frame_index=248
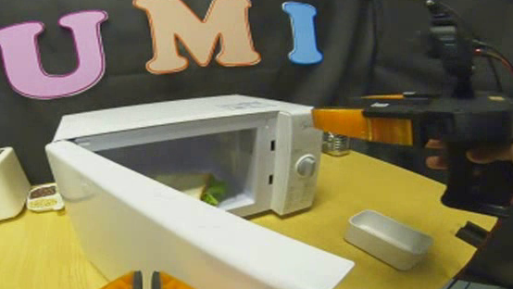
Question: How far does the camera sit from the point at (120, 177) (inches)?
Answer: 7.9

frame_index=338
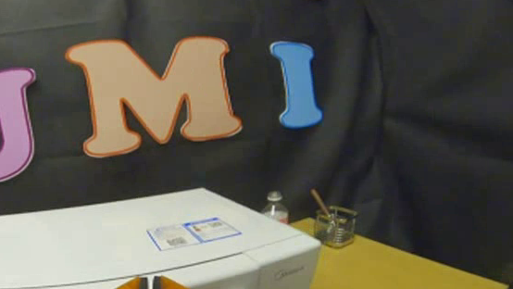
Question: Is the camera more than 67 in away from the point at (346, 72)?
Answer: Nope

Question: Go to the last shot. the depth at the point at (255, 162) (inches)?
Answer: 28.0

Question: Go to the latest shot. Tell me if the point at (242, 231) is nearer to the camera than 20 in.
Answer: Yep

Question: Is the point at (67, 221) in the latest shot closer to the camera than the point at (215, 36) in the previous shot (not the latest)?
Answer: Yep

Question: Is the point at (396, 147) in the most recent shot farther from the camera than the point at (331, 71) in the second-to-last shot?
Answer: Nope

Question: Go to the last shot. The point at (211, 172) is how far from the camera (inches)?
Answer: 25.6

